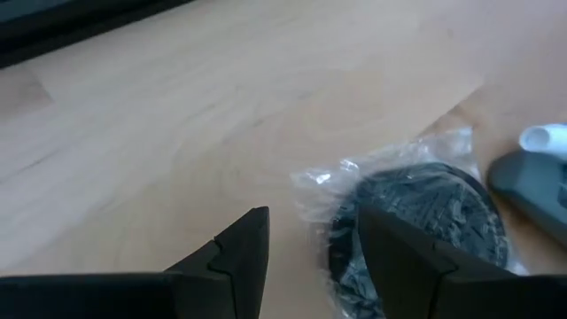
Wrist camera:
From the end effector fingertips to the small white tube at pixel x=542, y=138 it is 0.14 m.
